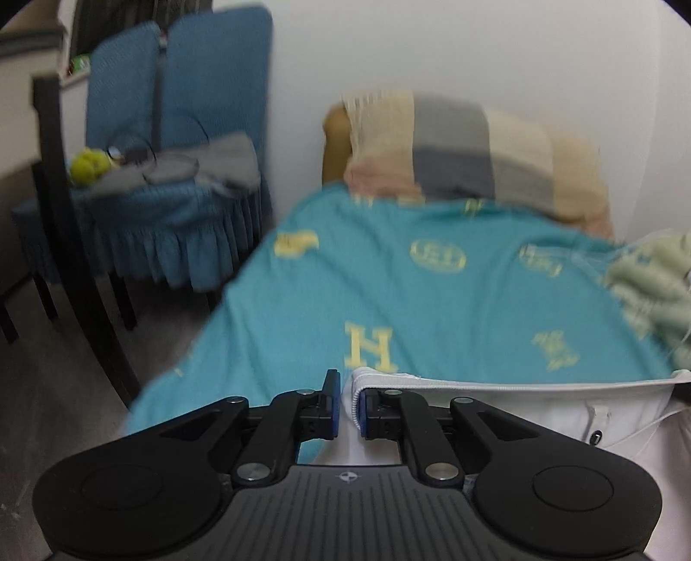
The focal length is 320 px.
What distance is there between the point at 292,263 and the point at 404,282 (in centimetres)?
7.9

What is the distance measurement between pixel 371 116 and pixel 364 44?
0.314 m

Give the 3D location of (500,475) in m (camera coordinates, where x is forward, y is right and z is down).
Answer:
(0.055, 0.032, 0.037)

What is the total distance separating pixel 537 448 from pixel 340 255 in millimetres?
197

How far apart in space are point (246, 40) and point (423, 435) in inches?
39.05

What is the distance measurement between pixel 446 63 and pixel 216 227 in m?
0.703

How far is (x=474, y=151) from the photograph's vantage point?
49.7 cm

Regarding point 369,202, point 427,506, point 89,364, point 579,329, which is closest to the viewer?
point 427,506

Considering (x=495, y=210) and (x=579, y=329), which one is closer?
(x=579, y=329)

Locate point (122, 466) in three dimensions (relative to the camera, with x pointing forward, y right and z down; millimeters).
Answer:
(51, -50, 36)

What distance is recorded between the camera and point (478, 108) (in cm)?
52.0

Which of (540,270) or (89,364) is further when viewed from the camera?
(89,364)

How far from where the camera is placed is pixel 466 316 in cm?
19.3

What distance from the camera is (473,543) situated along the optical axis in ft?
0.127

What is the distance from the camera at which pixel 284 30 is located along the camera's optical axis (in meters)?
0.648

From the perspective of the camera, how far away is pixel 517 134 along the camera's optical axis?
509mm

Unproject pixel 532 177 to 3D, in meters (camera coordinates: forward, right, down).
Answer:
(0.503, 0.345, -0.233)

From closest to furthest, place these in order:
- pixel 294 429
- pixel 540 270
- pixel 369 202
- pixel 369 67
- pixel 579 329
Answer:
pixel 294 429 → pixel 579 329 → pixel 540 270 → pixel 369 202 → pixel 369 67

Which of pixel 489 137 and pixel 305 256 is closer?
pixel 305 256

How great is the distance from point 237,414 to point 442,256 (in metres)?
0.210

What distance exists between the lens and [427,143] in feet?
1.657

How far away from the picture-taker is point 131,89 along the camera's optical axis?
620 millimetres

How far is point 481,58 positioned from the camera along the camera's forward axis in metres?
0.612
